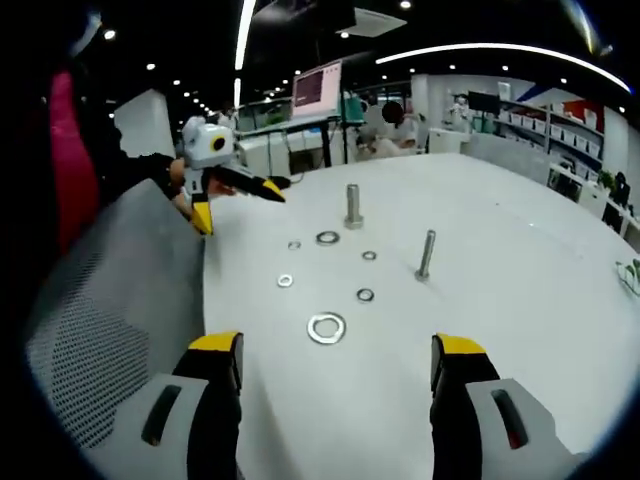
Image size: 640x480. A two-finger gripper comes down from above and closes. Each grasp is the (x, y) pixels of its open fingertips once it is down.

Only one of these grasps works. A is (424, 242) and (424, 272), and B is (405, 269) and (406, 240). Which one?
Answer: A

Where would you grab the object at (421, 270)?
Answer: [[407, 251], [446, 260]]

